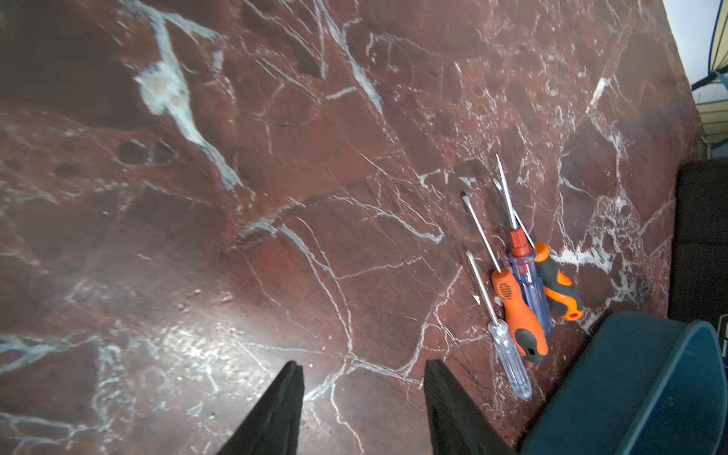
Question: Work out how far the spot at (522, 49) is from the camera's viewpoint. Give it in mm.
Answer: 221 millimeters

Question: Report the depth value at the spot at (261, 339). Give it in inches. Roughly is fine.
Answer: 6 inches

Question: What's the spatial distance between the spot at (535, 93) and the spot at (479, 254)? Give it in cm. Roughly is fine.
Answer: 15 centimeters

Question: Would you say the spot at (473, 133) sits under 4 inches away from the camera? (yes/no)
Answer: no

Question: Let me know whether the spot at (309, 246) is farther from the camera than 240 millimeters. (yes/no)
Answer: no

